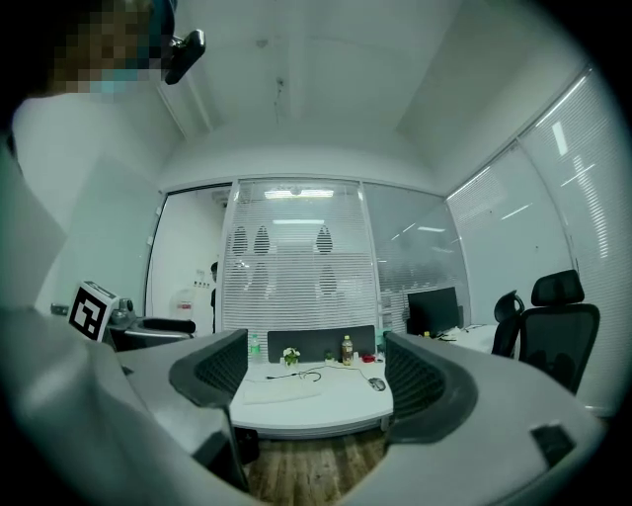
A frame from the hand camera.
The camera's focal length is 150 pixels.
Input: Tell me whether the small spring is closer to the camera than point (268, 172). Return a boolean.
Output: not in frame
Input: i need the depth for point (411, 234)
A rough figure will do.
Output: about 132 centimeters
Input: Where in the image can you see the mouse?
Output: (375, 384)
